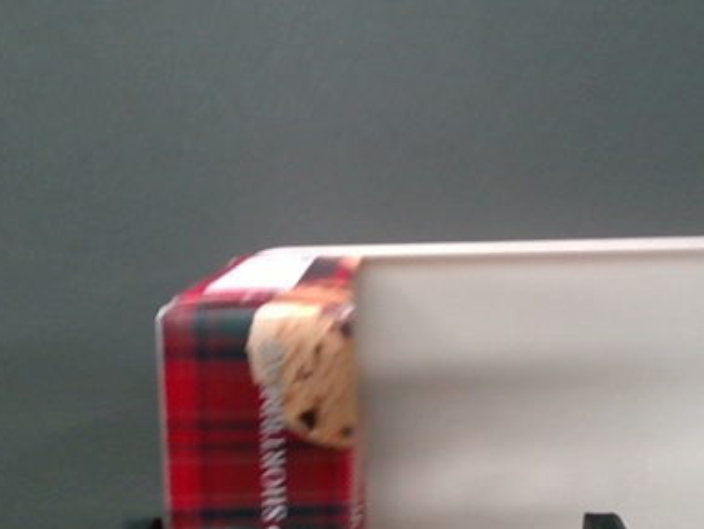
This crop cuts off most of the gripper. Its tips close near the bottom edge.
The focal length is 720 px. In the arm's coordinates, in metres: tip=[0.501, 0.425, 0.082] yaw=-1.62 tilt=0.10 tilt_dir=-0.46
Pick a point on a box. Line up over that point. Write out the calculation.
Box: at (258, 518)
Spot straight below the gripper: (368, 518)
Gap right in the picture ≈ -0.019 m
Gap up in the picture ≈ 0.012 m
Picture right, in the arm's axes = (cos(yaw), sin(yaw)) = (cos(-1.62), sin(-1.62)) = (-0.049, -0.999)
Picture up, in the arm's axes = (-sin(yaw), cos(yaw)) = (0.999, -0.049)
Move = gap right * picture right + gap up * picture up = -0.019 * (-0.049, -0.999) + 0.012 * (0.999, -0.049) = (0.013, 0.018) m
New position = tip + move = (0.501, 0.425) + (0.013, 0.018) = (0.514, 0.443) m
Length of the move = sqrt(0.013^2 + 0.018^2) = 0.022 m
Already lined up (within 0.02 m)? 0.022 >= 0.02, so no
